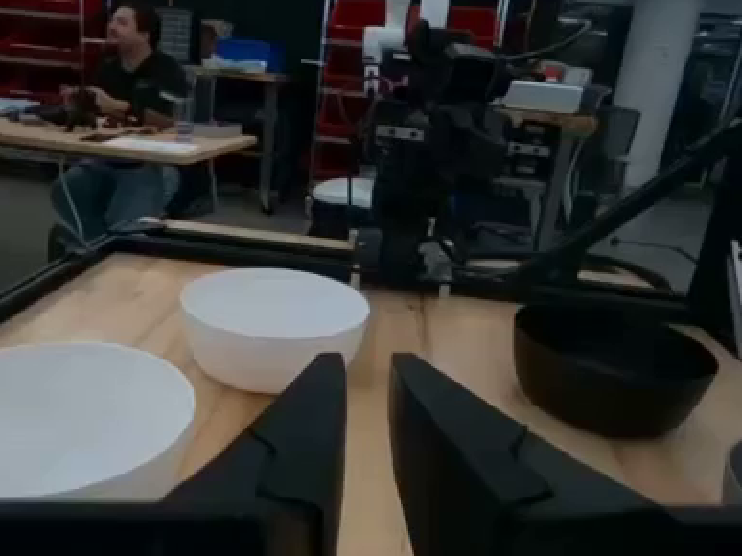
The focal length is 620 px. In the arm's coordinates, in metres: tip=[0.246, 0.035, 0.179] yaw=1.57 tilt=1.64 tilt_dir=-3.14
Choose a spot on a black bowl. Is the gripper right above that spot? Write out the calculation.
Black bowl: pixel (629, 390)
Spot straight below the gripper: below the image
Offset right in the image ≈ 0.231 m
Offset up in the image ≈ 0.316 m
Image right, in the arm's axes = (cos(yaw), sin(yaw)) = (cos(1.57), sin(1.57)) = (0.001, 1.000)
Image up, in the arm's axes = (-sin(yaw), cos(yaw)) = (-1.000, 0.001)
Move = offset right × image right + offset up × image up = 0.231 × (0.001, 1.000) + 0.316 × (-1.000, 0.001) = (-0.316, 0.231) m
Goal = tip + move = (0.246, 0.035) + (-0.316, 0.231) = (-0.070, 0.266) m
Length of the move = √((-0.316)² + 0.231²) = 0.391 m
Lined up (within 0.02 m)? 0.391 ≥ 0.02, so no
